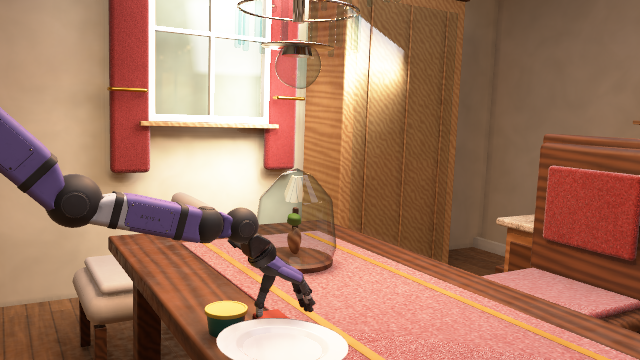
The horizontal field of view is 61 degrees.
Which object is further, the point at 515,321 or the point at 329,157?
the point at 329,157

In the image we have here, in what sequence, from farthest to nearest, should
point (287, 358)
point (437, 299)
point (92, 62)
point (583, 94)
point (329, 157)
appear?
1. point (583, 94)
2. point (329, 157)
3. point (92, 62)
4. point (437, 299)
5. point (287, 358)

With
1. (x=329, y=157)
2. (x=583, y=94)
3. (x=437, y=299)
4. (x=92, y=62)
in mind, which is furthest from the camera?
(x=583, y=94)

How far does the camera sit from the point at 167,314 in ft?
4.589

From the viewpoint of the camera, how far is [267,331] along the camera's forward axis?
1147mm

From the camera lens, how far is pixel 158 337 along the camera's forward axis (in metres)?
2.120

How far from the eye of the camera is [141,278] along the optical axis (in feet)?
5.423

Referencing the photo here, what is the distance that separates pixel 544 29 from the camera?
4.886m

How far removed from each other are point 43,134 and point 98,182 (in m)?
0.453

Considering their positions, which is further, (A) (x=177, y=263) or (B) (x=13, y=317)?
(B) (x=13, y=317)

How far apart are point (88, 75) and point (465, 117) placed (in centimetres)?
341.0

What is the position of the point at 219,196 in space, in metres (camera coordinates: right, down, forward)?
(-0.759, 0.125, 4.096)

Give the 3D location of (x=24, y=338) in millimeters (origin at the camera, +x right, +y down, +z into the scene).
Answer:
(-1632, 875, 2996)

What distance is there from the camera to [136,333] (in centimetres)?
209.5

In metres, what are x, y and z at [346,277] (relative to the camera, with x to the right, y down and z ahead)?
(0.082, 0.303, 1.688)

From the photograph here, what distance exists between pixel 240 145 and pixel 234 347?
3182 millimetres

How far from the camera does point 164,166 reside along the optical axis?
385.7cm

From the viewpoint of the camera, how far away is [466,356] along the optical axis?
1157 mm

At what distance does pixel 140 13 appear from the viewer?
11.555ft

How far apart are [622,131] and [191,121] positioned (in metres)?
3.336

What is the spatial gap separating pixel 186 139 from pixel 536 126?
3149 mm

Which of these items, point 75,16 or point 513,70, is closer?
point 75,16

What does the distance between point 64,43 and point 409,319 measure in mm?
3036
